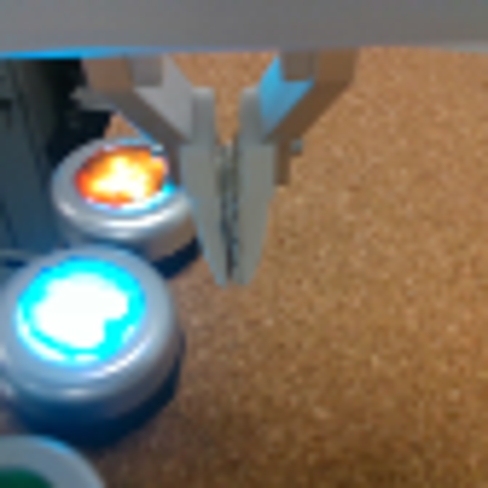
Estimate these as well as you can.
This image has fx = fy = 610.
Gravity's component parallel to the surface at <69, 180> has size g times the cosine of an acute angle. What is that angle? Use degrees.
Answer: 78 degrees
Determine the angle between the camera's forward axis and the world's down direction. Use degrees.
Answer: 42 degrees
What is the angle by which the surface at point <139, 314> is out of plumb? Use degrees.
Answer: 65 degrees
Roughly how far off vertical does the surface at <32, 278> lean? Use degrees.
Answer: 75 degrees
